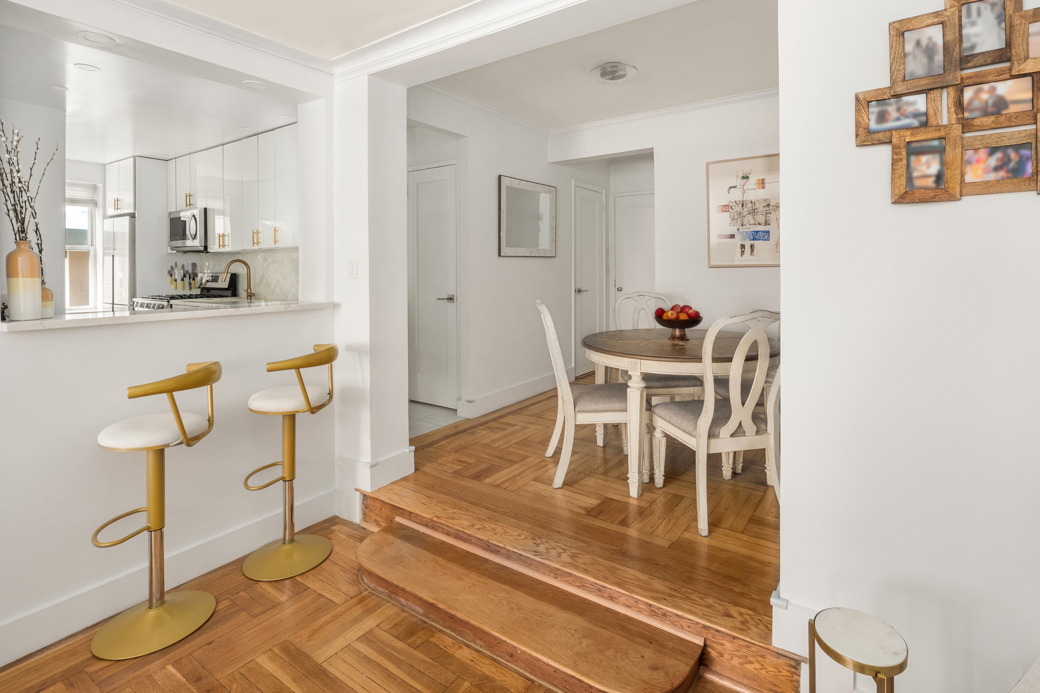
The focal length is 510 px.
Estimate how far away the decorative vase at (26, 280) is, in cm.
197.0
